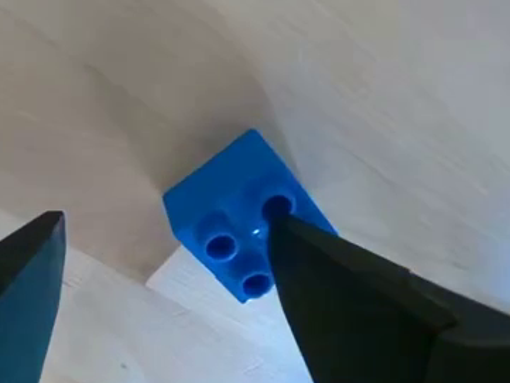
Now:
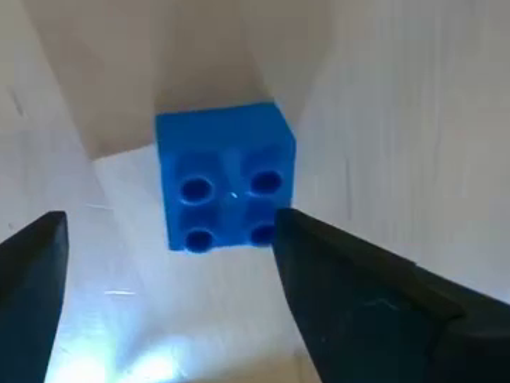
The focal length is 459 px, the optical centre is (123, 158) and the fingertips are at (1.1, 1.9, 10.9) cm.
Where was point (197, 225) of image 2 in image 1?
[246, 273]
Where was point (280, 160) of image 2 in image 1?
[279, 181]
